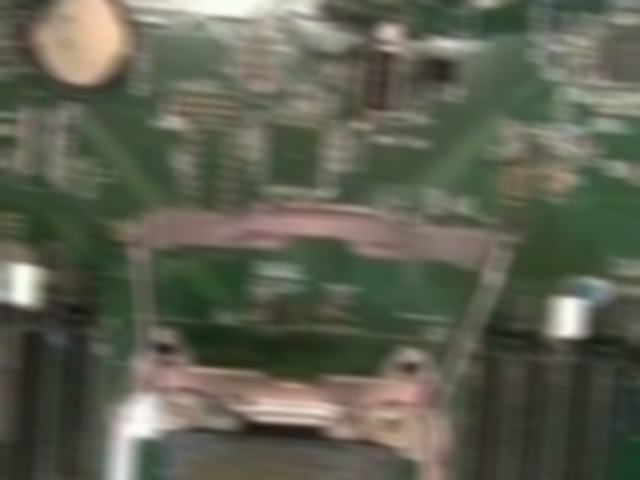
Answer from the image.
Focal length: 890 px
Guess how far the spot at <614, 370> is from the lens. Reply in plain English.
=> I'd say 0.205 metres.
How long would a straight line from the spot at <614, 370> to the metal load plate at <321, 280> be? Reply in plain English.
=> approx 0.070 metres
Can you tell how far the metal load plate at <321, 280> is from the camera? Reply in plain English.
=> 0.206 metres or so.
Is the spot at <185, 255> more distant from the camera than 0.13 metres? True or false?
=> True.
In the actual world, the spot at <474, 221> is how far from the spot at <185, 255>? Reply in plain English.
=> 0.067 metres
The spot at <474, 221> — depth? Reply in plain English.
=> It's roughly 0.210 metres from the lens.
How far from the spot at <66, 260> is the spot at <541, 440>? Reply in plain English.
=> About 0.116 metres apart.
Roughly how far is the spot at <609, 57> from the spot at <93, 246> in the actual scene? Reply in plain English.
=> It's about 0.126 metres.
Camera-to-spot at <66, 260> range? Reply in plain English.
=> 0.199 metres.
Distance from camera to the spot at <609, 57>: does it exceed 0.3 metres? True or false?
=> False.
